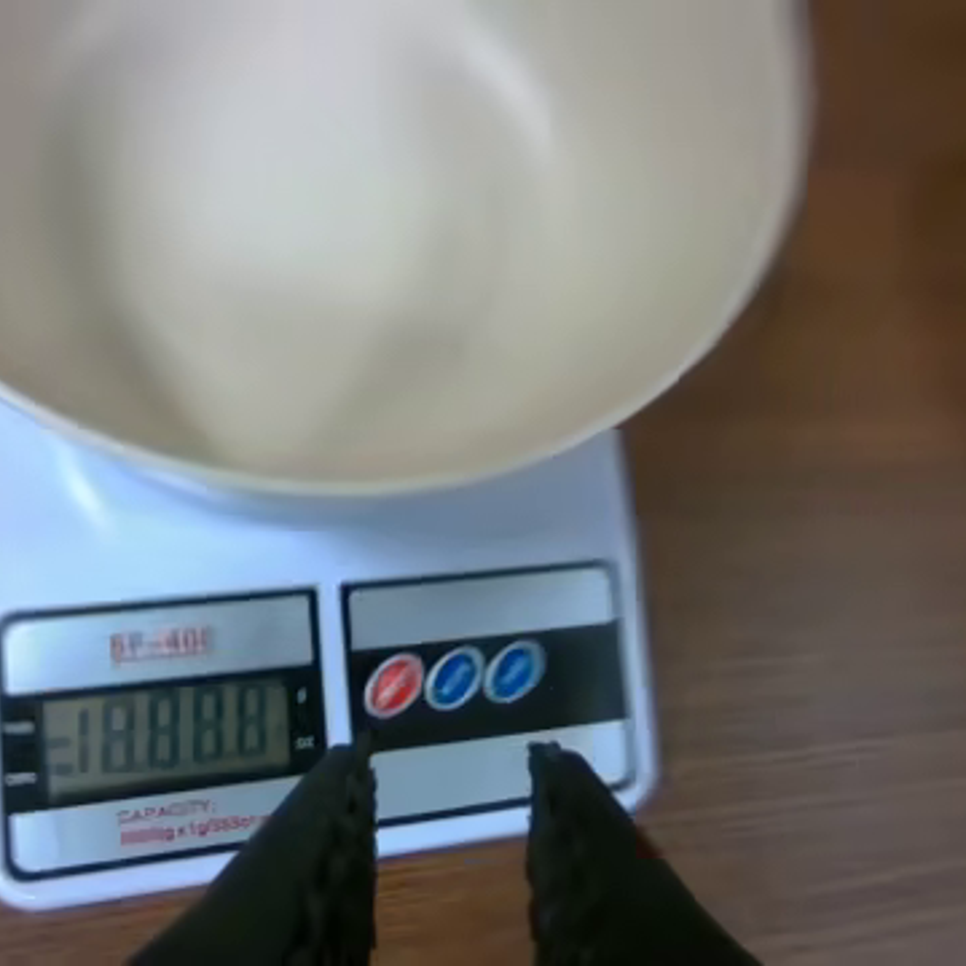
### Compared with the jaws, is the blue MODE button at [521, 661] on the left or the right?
Right.

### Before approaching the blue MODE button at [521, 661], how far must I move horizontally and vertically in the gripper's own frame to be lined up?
Right by 1.4 centimetres / down by 5.7 centimetres.

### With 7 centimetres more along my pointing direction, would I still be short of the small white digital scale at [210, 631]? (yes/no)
Yes.

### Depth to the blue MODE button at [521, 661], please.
Roughly 20.7 centimetres.

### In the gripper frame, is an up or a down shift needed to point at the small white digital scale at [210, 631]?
Down.

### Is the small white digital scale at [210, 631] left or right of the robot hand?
Left.

